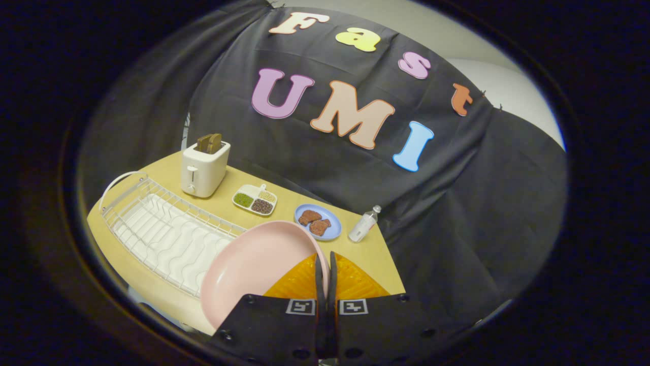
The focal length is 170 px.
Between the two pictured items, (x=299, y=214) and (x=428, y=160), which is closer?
(x=299, y=214)

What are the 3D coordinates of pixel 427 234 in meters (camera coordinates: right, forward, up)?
(0.636, 0.890, -0.323)

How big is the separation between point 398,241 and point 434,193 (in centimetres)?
45.3

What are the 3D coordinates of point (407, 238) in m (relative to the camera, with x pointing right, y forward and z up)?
(0.544, 1.006, -0.380)

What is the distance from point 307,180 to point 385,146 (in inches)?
18.17

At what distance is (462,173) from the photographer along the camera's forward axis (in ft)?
2.585

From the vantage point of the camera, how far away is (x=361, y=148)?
0.803 m

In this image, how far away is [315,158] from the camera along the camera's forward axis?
32.87 inches

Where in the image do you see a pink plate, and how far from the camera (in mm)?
(254, 264), 191 mm

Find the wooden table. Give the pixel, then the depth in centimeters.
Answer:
(373, 257), 59.4 centimeters

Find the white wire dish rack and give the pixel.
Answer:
(163, 229)

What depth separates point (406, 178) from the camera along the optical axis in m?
0.836

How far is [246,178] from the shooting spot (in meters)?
0.704

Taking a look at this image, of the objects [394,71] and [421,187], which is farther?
[421,187]

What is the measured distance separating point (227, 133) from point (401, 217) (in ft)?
3.798

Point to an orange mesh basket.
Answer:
(355,282)

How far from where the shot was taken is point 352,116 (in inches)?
28.92

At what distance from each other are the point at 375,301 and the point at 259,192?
66.3cm

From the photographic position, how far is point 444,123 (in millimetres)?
707

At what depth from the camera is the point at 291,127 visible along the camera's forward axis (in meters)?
0.764

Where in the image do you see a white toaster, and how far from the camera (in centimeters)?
(203, 170), 41.4 centimeters

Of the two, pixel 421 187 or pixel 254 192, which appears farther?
pixel 421 187
